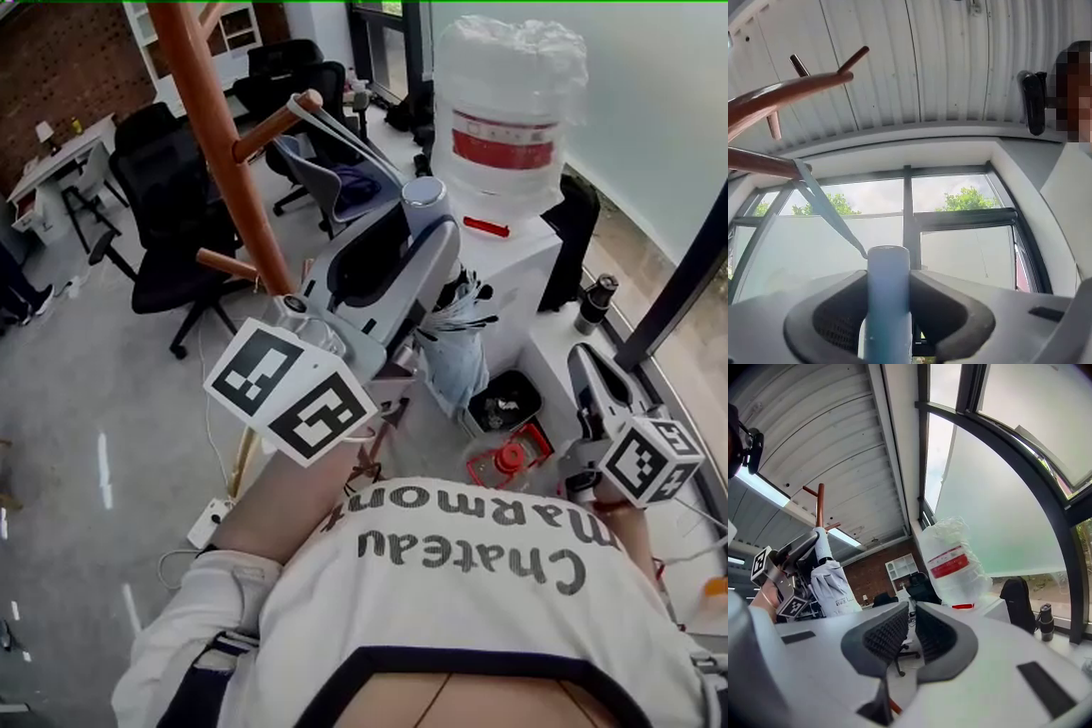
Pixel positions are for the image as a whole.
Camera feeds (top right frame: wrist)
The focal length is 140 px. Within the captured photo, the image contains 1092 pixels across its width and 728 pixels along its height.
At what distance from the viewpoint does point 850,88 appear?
1322 mm

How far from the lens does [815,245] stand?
102.7 centimetres

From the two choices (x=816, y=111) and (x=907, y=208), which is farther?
(x=816, y=111)

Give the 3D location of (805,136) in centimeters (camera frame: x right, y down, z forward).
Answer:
(-135.1, -65.7, 158.8)

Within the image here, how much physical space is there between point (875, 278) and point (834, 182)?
1820 mm

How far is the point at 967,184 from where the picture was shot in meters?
1.54

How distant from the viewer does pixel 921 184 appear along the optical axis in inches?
61.75

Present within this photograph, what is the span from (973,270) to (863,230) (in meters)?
0.96

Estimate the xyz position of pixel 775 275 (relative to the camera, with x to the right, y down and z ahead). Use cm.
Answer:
(-43.8, 29.8, 28.4)

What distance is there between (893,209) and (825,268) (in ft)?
2.59

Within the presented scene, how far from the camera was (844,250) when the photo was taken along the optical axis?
1.00m

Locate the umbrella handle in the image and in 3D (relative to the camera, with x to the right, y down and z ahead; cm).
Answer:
(889, 280), at (-1.3, 6.9, 8.6)

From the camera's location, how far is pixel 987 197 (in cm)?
139.2

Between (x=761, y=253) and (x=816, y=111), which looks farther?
(x=816, y=111)

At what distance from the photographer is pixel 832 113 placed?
1.46 m

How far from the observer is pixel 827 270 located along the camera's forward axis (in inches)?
33.90

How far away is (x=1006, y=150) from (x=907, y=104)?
1104 millimetres

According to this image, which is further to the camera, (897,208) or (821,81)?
(897,208)
